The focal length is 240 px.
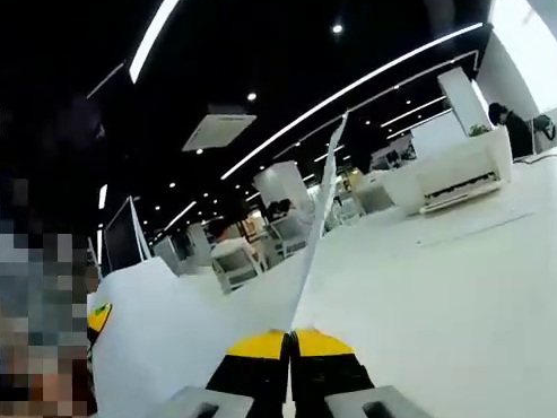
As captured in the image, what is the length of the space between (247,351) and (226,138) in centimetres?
391.7

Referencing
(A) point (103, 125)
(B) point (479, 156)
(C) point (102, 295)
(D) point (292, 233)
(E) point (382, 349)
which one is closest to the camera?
(E) point (382, 349)

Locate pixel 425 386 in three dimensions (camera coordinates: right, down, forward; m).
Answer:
(0.097, 0.117, 0.101)

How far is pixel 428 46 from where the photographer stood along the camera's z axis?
264.2cm

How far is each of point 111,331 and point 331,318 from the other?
0.30 metres

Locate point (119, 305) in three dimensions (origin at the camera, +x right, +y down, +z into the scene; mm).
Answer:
(-236, 136, 271)

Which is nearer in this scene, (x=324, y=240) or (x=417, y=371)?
(x=417, y=371)

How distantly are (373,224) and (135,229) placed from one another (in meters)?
0.79

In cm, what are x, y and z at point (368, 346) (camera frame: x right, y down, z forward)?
(8.3, 12.7, 18.3)

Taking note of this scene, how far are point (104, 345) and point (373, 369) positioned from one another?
326 mm

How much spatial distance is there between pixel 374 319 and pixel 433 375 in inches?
4.68

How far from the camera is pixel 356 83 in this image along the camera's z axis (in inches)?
139.77

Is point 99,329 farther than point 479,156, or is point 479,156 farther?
point 479,156

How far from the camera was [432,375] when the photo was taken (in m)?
0.11

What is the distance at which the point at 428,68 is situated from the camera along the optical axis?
3704mm

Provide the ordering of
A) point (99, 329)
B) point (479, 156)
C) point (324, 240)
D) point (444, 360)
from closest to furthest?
point (444, 360) → point (99, 329) → point (479, 156) → point (324, 240)

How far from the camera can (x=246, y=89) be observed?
124.79 inches

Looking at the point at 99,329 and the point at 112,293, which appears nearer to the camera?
the point at 99,329

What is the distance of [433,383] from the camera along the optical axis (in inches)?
3.94

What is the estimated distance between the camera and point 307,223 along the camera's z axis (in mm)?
3105

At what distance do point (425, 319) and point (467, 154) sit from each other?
54.4 centimetres

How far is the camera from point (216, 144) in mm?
3765

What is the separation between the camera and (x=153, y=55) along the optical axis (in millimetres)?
1830
